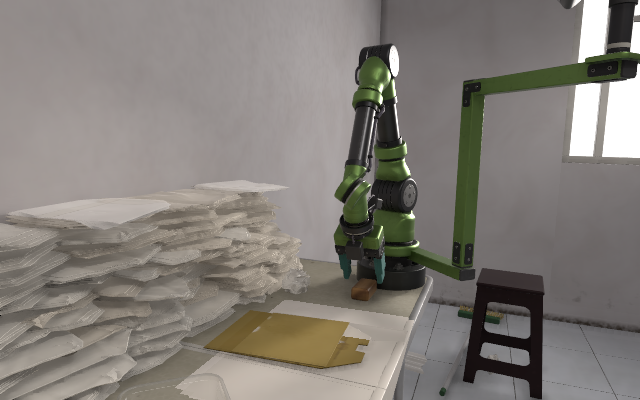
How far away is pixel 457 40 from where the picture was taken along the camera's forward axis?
2.719m

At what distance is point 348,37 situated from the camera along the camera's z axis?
2.281 m

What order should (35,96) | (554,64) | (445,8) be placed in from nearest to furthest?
(35,96) → (554,64) → (445,8)

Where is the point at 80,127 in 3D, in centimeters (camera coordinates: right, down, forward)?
(-44.4, -13.5, 83.3)

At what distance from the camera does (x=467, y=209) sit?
0.895 metres

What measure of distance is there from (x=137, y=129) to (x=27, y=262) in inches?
18.88

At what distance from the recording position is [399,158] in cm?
104.7

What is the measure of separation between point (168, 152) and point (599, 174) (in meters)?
2.432

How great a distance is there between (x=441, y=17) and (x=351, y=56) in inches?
30.79

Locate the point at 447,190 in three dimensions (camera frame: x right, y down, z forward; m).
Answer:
(0.806, -0.060, 2.840)

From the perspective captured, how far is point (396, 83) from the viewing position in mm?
2877

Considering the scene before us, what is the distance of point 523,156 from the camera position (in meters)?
2.663

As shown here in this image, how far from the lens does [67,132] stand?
2.653 feet

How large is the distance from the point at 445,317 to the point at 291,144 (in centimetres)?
161.2

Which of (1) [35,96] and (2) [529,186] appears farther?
(2) [529,186]

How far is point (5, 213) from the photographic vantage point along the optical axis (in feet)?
2.343

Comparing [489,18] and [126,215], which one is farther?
[489,18]

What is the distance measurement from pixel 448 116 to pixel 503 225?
2.459ft

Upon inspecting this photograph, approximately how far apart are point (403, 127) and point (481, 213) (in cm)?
72.8

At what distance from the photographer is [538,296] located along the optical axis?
1.847 metres

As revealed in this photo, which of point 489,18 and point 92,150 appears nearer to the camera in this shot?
point 92,150

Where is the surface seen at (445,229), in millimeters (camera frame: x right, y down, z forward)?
(803, 189, 2872)

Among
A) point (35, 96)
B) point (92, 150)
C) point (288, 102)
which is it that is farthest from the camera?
point (288, 102)
